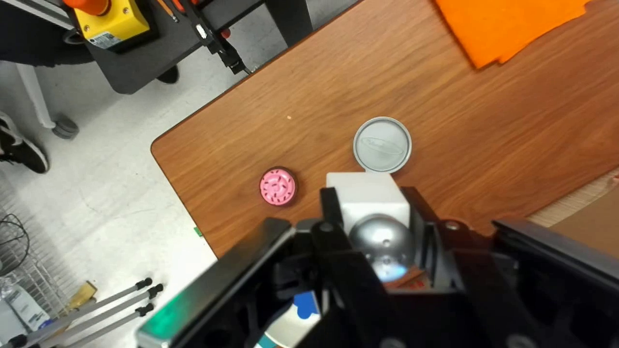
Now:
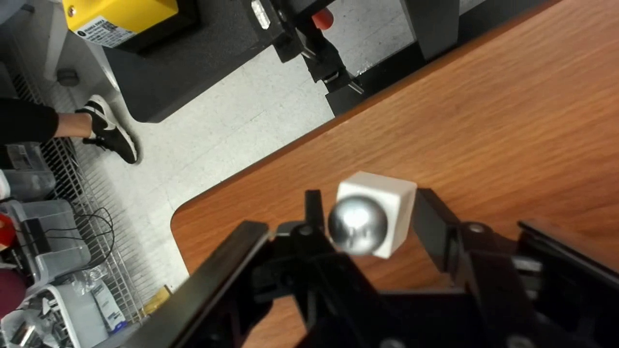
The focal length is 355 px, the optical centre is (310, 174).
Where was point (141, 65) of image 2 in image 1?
[120, 59]
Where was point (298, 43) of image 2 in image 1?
[217, 45]
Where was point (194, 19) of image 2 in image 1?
[155, 33]
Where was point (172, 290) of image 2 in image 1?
[96, 284]
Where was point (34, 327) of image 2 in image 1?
out of view
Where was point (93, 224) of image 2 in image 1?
[1, 231]
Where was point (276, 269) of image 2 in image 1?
on the gripper
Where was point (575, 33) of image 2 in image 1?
[333, 39]
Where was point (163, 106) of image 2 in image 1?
[137, 81]
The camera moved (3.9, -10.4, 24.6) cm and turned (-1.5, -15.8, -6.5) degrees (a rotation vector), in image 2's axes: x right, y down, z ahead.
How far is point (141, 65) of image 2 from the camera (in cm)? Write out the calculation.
Match in image 1: (120, 59)
Lens distortion: small
Without the rotation = (120, 59) rotated by (1.5, 15.8, 6.5) degrees = (244, 46)
Disparity in x = 244 - 141 = 103 px
Pixels from centre = 244 - 310 = -66 px
Depth = (focal length * move right - pixels from centre * move ahead) / disparity = (355 * 3.9 - (-66) * 24.6) / 103 = (1384.5 - (-1623.6)) / 103 = 3008.1 / 103 = 29.2 cm
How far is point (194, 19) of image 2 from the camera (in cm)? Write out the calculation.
Match in image 1: (155, 33)
Lens distortion: small
Without the rotation = (155, 33) rotated by (1.5, 15.8, 6.5) degrees = (276, 22)
Disparity in x = 276 - 194 = 82 px
Pixels from centre = 276 - 310 = -34 px
Depth = (focal length * move right - pixels from centre * move ahead) / disparity = (355 * 3.9 - (-34) * 24.6) / 82 = (1384.5 - (-836.4)) / 82 = 2220.9 / 82 = 27.1 cm
